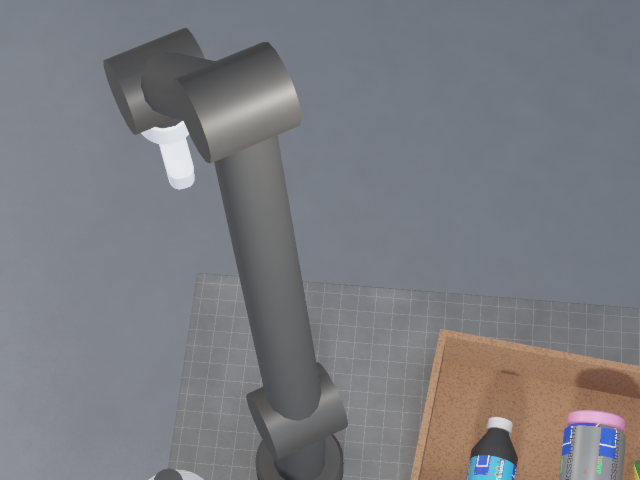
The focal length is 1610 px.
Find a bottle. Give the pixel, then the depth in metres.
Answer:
[494, 453], 1.888 metres

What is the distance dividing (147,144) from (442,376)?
1.075 m

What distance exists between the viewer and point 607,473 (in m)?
1.849

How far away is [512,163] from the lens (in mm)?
2878

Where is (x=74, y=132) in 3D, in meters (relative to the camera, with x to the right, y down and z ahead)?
(-0.446, -0.195, 2.918)

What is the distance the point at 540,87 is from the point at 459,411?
112.4 cm

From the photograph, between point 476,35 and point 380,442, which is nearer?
point 380,442

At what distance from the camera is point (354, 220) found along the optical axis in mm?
2824

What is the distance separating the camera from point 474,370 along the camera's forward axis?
200.1 cm

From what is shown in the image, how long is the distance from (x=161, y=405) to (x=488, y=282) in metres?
0.596

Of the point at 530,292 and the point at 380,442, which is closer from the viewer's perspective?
the point at 380,442

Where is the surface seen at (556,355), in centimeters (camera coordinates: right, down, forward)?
(28.4, 13.9, 193.1)

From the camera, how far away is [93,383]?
8.779 feet

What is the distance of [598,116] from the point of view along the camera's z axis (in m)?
2.925

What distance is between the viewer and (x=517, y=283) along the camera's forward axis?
2760mm

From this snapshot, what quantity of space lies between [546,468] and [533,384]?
111 millimetres

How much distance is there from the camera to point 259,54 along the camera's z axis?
1.382 meters

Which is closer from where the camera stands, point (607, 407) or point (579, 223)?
point (607, 407)
